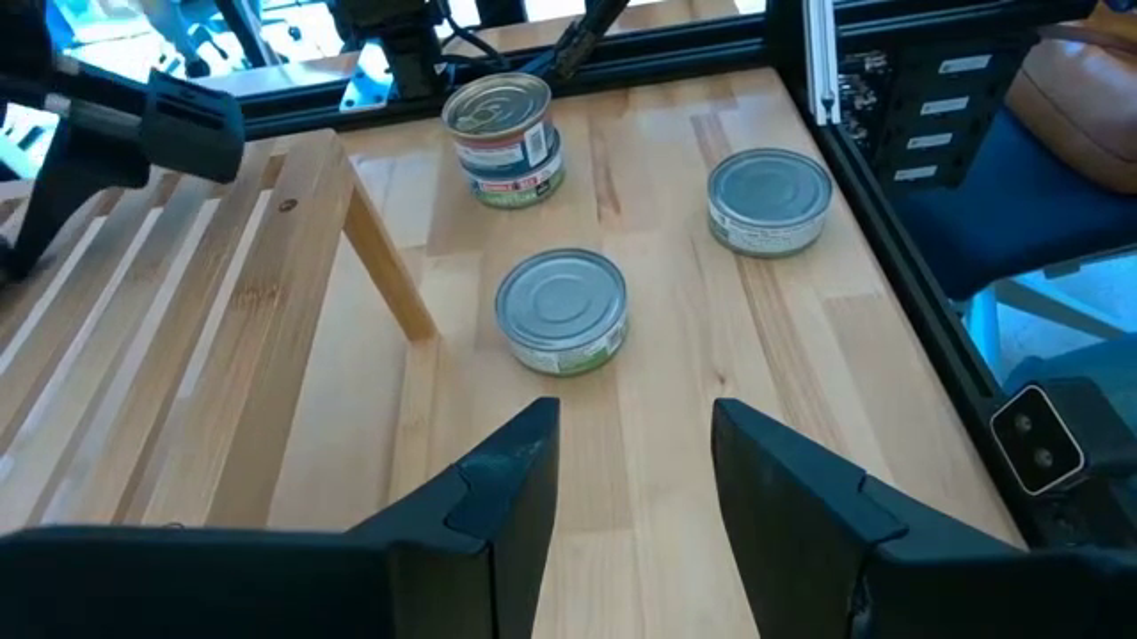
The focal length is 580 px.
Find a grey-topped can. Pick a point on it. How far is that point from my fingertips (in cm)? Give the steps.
Where the fingertips would meet: pixel (626, 425), depth ≈ 11.0 cm
Grey-topped can: pixel (494, 112), depth ≈ 43.8 cm
Forward = object depth - fingertip depth = 43.8 - 11.0 = 32.8 cm
Right of the fingertips ≈ -7.0 cm
Down from the fingertips ≈ -18.1 cm
Total distance = √(forward² + right² + down²) = √(32.8² + (-7.0)² + (-18.1)²) = 38.1 cm
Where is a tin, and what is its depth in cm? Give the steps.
Location: (562, 291)
Edge pixels: (498, 315), (626, 309)
Span in the image = √((626 - 498)² + (315 - 309)²) = 128 px
Real span ≈ 8.2 cm
Depth = focal length · real span / span in the image = 580 · 8.2 / 128 = 37.2 cm
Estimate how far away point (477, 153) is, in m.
0.44
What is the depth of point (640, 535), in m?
0.30
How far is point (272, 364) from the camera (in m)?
0.20
